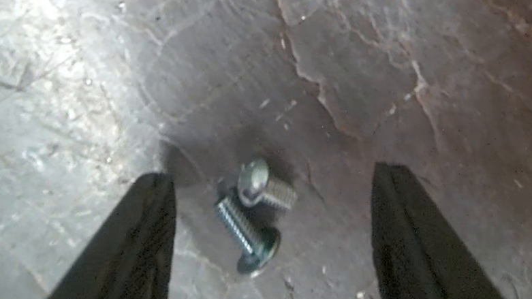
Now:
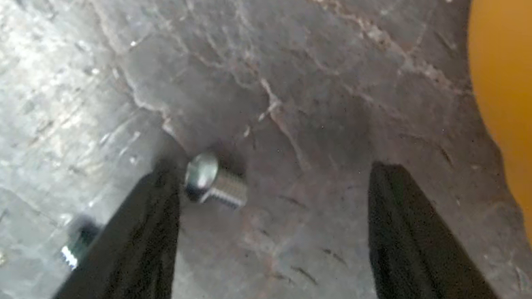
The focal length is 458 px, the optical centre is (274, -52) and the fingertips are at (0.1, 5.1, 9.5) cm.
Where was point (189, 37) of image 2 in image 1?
[353, 15]
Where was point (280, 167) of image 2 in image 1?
[418, 146]
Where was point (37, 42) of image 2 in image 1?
[218, 8]
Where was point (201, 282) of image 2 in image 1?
[330, 251]
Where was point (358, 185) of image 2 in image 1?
[486, 170]
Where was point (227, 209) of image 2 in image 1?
[362, 182]
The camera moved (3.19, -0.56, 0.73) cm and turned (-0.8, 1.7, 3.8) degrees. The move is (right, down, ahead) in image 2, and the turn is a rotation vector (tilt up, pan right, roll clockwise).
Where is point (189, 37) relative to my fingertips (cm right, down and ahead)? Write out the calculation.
In image 1: (353, 15)
Lens distortion: small
Corrected for the turn = (353, 15) rotated by (0.8, -1.7, -3.8) degrees = (343, 3)
Parallax in x = 343 - 189 = 154 px
Pixels from centre = 343 - 274 = 69 px
Depth = (focal length * move right - pixels from centre * move ahead) / parallax = (458 * 3.19 - 69 * 0.73) / 154 = (1461.02 - 50.37) / 154 = 1410.65 / 154 = 9.2 cm
Right of the camera = (x - centre x) * depth / focal length = (189 - 274) * 9.2 / 458 = -1.7 cm
Down from the camera = (y - centre y) * depth / focal length = (37 - (-52)) * 9.2 / 458 = 1.8 cm
From the fingertips = (right, down, depth) - fingertips = (-1.7, 1.8, 9.2) - (0.1, 5.1, 9.5) = (-1.8, -3.3, -0.3) cm
Between the fingers? no
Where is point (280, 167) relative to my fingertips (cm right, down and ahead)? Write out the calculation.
In image 1: (418, 146)
Lens distortion: small
Corrected for the turn = (418, 146) rotated by (0.8, -1.7, -3.8) degrees = (415, 127)
Parallax in x = 415 - 280 = 135 px
Pixels from centre = 415 - 274 = 141 px
Depth = (focal length * move right - pixels from centre * move ahead) / parallax = (458 * 3.19 - 141 * 0.73) / 135 = (1461.02 - 102.93) / 135 = 1358.09 / 135 = 10.1 cm
Right of the camera ≈ 0.1 cm
Down from the camera ≈ 4.5 cm
From the fingertips = (right, down, depth) - fingertips = (0.1, 4.5, 10.1) - (0.1, 5.1, 9.5) = (0.0, -0.6, 0.6) cm
Between the fingers? maybe
